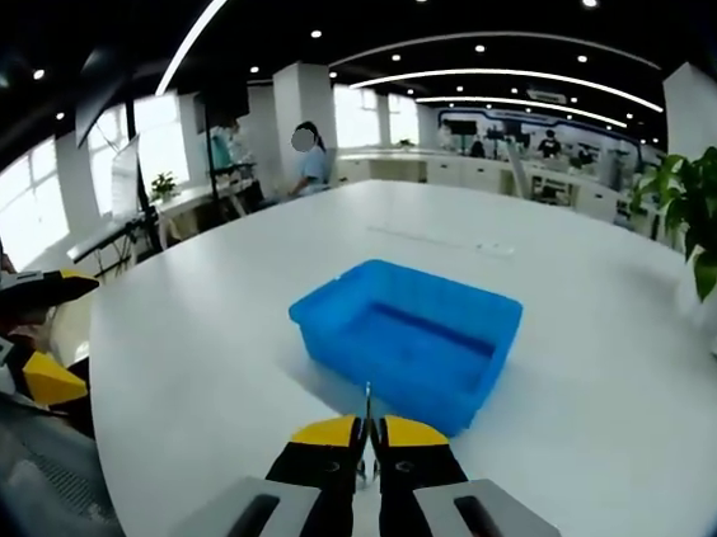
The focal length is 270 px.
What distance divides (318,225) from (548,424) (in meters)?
0.573

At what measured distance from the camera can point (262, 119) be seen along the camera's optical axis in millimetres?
3743

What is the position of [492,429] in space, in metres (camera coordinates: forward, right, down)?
(0.154, 0.099, 0.118)

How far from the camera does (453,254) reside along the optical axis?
423 mm

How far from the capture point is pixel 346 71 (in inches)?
153.34

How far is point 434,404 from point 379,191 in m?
0.876

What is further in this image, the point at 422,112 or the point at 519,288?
the point at 422,112

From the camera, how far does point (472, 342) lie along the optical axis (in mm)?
233

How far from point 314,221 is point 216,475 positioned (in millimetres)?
581

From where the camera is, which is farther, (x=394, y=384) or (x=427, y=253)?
(x=427, y=253)

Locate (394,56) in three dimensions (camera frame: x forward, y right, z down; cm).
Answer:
(304.0, 49.7, -317.3)

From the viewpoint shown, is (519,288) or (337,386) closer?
(337,386)

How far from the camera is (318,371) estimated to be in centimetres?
22.6

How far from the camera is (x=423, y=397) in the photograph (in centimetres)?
16.0

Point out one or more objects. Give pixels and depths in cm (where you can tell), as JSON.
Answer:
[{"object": "potted plant", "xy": [715, 217]}, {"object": "flat white power strip", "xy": [496, 249], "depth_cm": 43.5}, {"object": "blue open container", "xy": [404, 329], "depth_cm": 26.2}]

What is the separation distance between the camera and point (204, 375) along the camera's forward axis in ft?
0.728

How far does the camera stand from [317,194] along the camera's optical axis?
0.975 meters

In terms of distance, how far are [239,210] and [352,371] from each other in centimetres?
228.4
